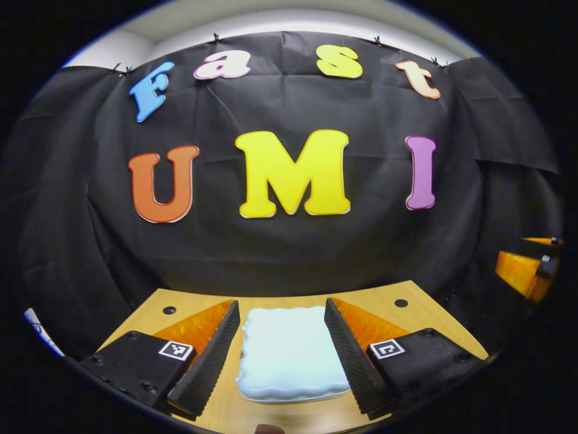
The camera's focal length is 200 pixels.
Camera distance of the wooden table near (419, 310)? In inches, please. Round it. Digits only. 18
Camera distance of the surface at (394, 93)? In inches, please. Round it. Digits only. 19
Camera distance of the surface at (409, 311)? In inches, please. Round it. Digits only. 18
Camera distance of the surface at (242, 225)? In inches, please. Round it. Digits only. 22
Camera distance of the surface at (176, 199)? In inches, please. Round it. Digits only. 21
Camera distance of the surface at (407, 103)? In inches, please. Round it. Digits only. 19
